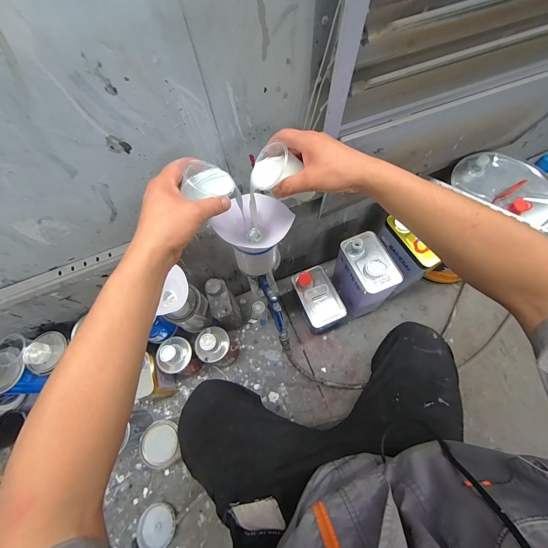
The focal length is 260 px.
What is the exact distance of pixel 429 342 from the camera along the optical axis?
0.618 meters

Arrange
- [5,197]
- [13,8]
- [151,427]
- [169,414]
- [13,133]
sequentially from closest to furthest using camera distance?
1. [13,8]
2. [13,133]
3. [5,197]
4. [151,427]
5. [169,414]

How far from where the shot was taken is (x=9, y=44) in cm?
24.7

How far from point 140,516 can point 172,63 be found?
1.038 meters

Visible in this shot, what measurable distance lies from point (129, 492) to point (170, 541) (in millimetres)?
175

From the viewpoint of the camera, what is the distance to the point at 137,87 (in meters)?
0.315

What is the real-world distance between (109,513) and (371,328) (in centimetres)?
93.4

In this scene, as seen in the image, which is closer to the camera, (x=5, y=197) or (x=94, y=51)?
(x=94, y=51)

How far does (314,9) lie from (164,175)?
0.275 metres

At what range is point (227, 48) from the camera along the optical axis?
0.317 m

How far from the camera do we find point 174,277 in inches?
23.35

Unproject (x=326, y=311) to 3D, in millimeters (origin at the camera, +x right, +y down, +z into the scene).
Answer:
(158, 112, 777)

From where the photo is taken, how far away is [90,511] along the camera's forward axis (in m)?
0.201

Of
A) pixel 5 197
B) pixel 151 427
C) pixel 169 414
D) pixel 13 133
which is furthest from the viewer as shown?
pixel 169 414

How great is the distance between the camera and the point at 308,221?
71.1 centimetres

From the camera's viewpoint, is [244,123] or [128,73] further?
[244,123]

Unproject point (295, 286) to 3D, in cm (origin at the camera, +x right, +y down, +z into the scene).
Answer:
(6.6, 3.8, 80.4)

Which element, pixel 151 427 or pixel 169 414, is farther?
pixel 169 414

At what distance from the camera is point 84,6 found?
0.245 m

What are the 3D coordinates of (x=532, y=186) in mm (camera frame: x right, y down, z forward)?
(695, -236, 696)

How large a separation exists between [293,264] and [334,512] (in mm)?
704

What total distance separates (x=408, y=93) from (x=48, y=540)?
2.220 feet

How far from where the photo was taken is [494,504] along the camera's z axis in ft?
0.677
